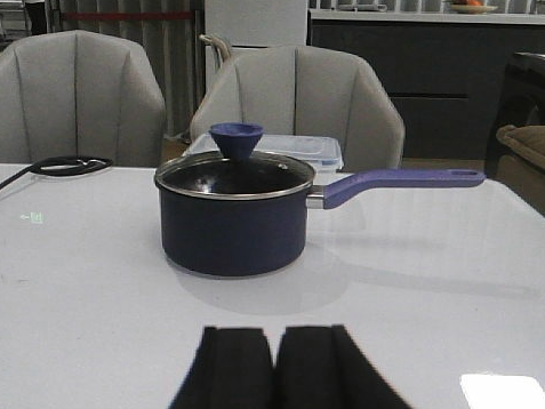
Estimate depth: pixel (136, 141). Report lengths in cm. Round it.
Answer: 141 cm
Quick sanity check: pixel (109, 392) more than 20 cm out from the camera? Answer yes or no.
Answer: yes
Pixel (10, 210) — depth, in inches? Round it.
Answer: 28 in
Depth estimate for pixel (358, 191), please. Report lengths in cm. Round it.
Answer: 60 cm
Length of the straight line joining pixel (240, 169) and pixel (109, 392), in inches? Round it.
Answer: 11 in
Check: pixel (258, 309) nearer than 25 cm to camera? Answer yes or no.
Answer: no
